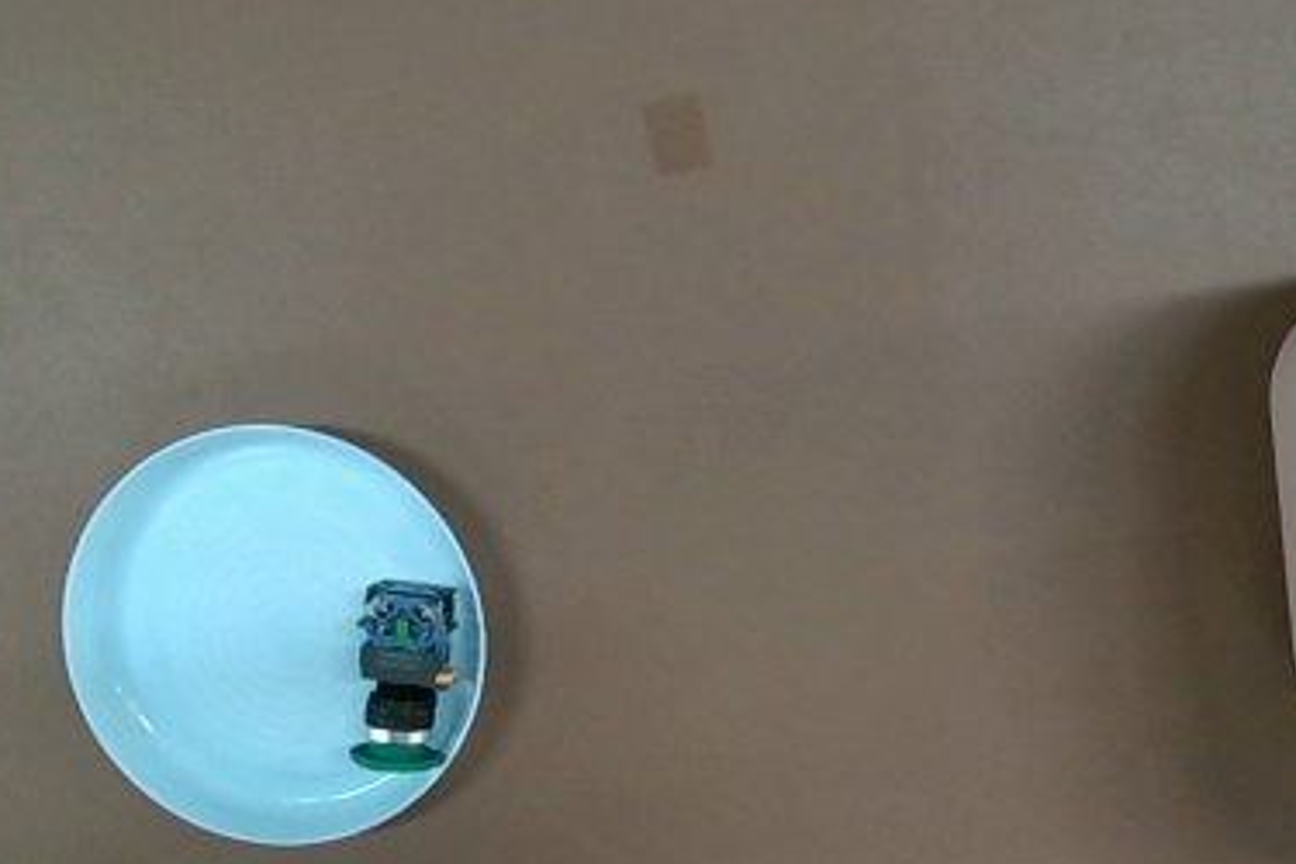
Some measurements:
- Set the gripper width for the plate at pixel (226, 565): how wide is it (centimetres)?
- 18.5 cm
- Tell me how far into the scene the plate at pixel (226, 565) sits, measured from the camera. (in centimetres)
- 58.6 cm
